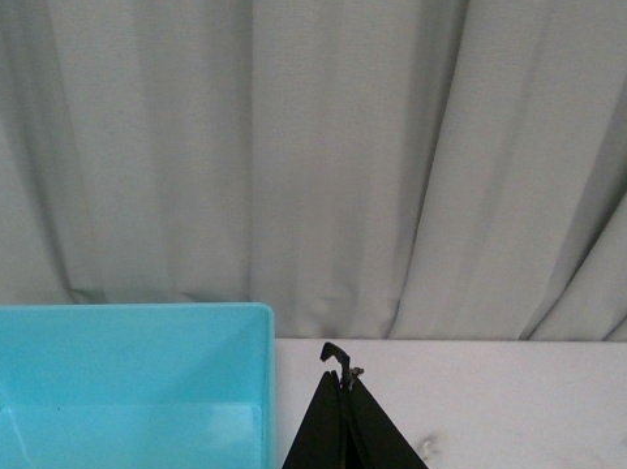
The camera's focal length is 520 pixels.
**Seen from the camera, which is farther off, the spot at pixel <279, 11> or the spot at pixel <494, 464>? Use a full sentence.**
Of the spot at pixel <279, 11> and the spot at pixel <494, 464>, the more distant from the viewpoint is the spot at pixel <494, 464>.

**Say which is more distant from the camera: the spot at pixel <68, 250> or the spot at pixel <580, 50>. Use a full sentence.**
For the spot at pixel <68, 250> versus the spot at pixel <580, 50>, the deeper object is the spot at pixel <68, 250>.

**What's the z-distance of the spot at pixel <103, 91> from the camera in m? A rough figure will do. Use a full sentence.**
In this image, the depth of the spot at pixel <103, 91> is roughly 0.34 meters.

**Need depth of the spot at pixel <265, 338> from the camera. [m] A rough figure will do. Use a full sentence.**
From where the picture was taken, the spot at pixel <265, 338> is about 0.39 meters away.

